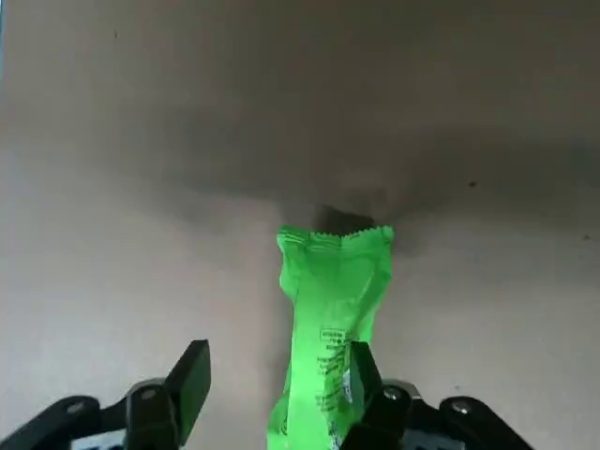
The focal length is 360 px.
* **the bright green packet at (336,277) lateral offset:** Right 2.3 centimetres
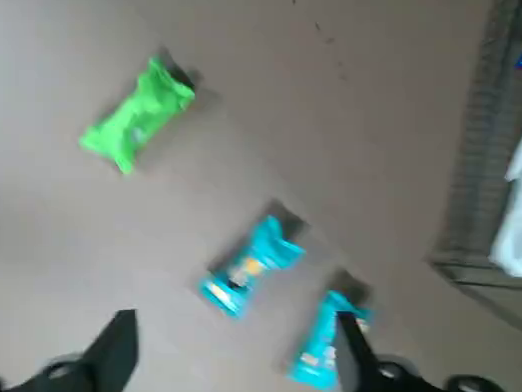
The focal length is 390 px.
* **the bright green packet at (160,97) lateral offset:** Left 9.4 centimetres
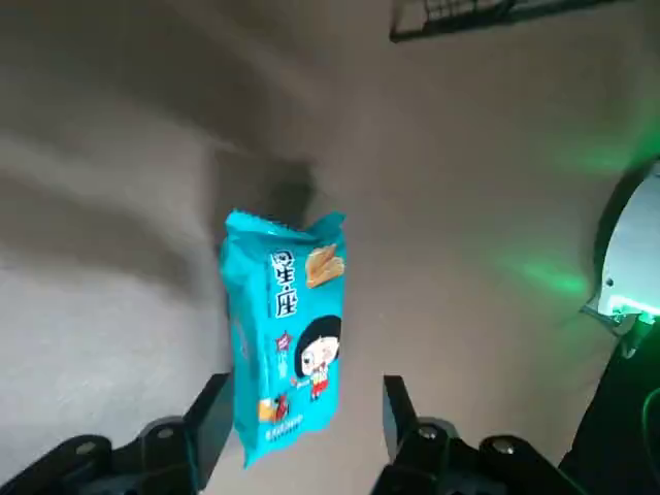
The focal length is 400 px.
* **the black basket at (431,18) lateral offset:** Right 6.0 centimetres
